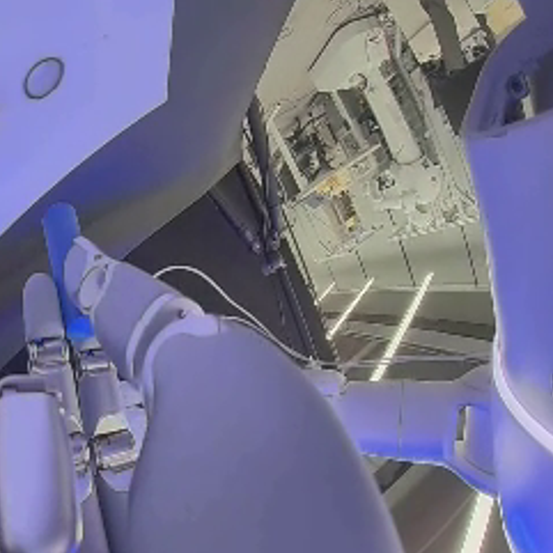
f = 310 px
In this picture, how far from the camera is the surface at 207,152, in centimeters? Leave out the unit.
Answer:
45.9
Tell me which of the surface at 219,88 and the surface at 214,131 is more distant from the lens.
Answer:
surface at 214,131
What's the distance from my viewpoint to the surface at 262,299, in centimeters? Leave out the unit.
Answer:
70.9
